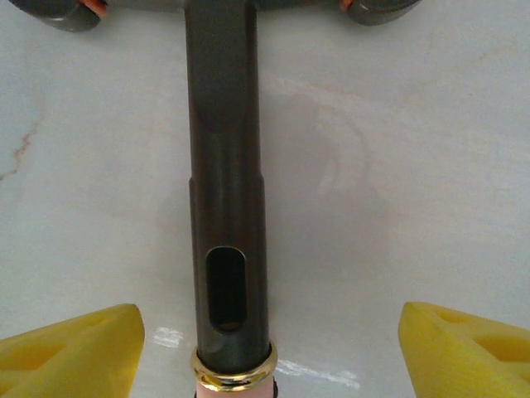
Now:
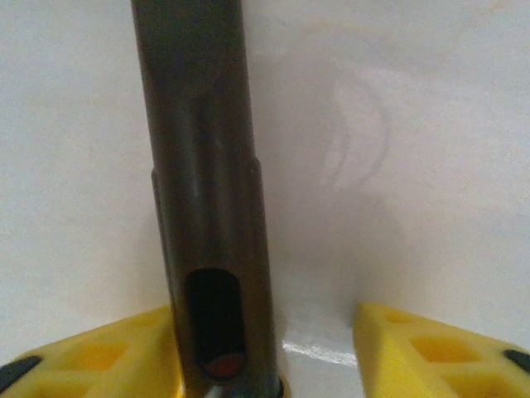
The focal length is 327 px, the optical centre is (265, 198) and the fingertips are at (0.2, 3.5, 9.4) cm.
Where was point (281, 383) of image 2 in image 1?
[270, 346]
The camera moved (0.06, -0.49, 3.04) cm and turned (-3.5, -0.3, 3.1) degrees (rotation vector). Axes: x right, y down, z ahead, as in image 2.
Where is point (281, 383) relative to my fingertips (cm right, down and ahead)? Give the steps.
In image 1: (270, 346)
Lens distortion: small
Corrected for the turn = (270, 346) rotated by (3.5, 0.3, -3.1) degrees = (279, 322)
Parallax in y = 322 - 383 = -61 px
Pixels from centre = 322 - 198 = 124 px
Depth = (focal length * move down - pixels from centre * move ahead) / parallax = (327 * (-0.49) - 124 * 3.04) / (-61) = (-160.23 - 376.96) / (-61) = -537.19 / (-61) = 8.8 cm
Right of the camera = (x - centre x) * depth / focal length = (281 - 265) * 8.8 / 327 = 0.4 cm
Down from the camera = (y - centre y) * depth / focal length = (383 - 198) * 8.8 / 327 = 5.0 cm
From the fingertips = (right, down, depth) - fingertips = (0.4, 5.0, 8.8) - (0.2, 3.5, 9.4) = (0.2, 1.5, -0.6) cm
Between the fingers? maybe
